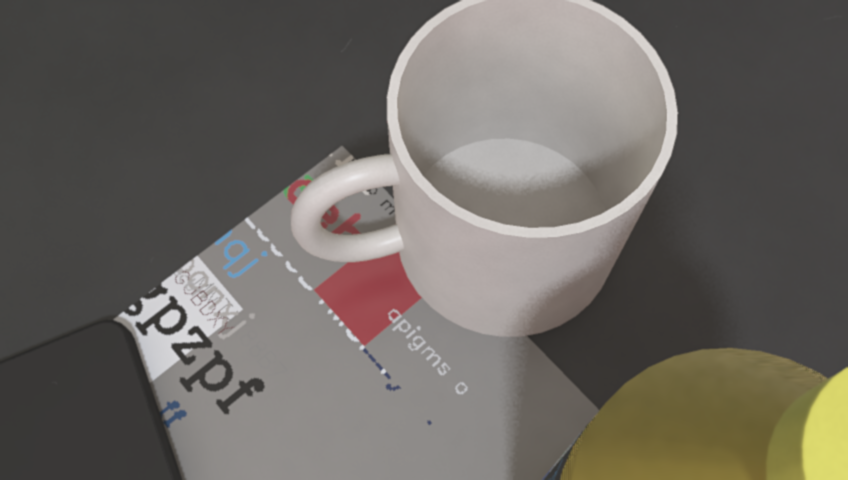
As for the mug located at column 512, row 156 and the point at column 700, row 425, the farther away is the mug located at column 512, row 156.
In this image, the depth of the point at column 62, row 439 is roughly 318 mm.
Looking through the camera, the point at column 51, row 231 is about 359 mm away.
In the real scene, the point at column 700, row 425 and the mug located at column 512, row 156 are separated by 227 mm, point to point.
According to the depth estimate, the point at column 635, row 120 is 300 mm from the camera.
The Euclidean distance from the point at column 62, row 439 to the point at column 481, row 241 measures 172 mm.
